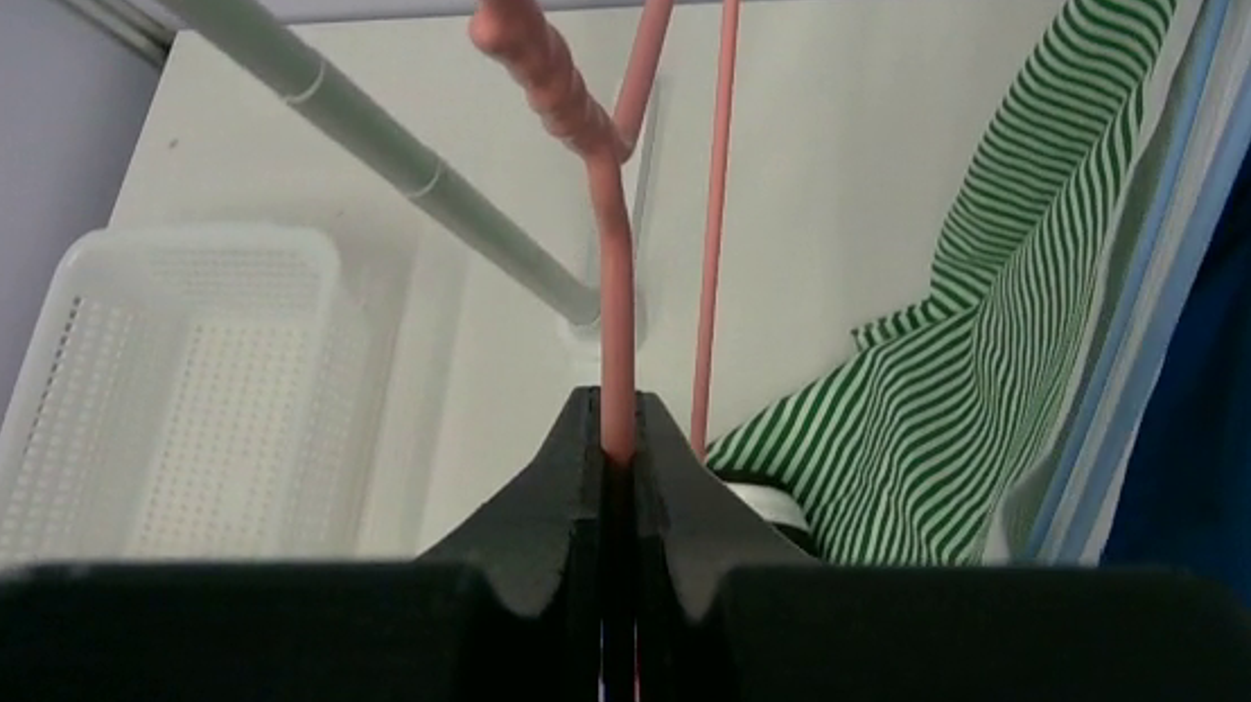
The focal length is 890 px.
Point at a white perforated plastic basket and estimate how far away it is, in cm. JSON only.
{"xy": [190, 420], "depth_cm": 70.9}
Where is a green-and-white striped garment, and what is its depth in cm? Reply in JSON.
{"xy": [902, 445], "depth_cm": 46.1}
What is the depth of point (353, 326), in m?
0.644
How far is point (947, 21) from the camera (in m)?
0.606
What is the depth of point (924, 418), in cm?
46.9
